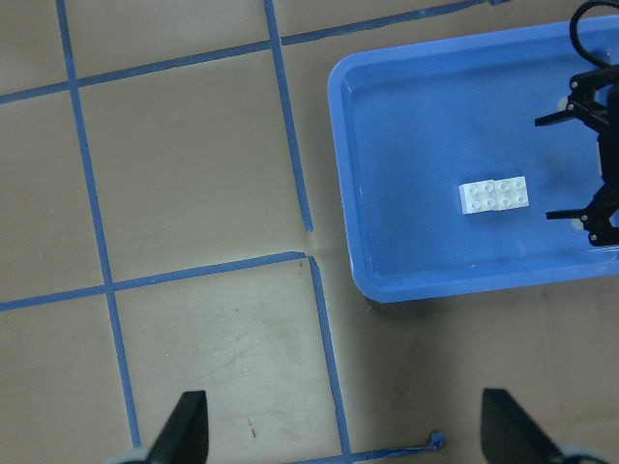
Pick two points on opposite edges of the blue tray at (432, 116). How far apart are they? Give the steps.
Physical size ≈ 26.6 cm
Edges: (453, 39), (489, 289)
Apparent size = √((489 - 453)² + (289 - 39)²) = 253 px
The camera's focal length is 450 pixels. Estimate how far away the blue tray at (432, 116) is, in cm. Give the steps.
Distance = focal length × physical size / apparent size = 450 × 26.6 / 253 = 47.3 cm
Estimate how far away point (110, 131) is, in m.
0.52
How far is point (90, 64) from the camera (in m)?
0.52
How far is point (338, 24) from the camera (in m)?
0.51
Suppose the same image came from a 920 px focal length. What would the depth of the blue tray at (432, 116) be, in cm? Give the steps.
Distance = focal length × physical size / apparent size = 920 × 26.6 / 253 = 96.7 cm
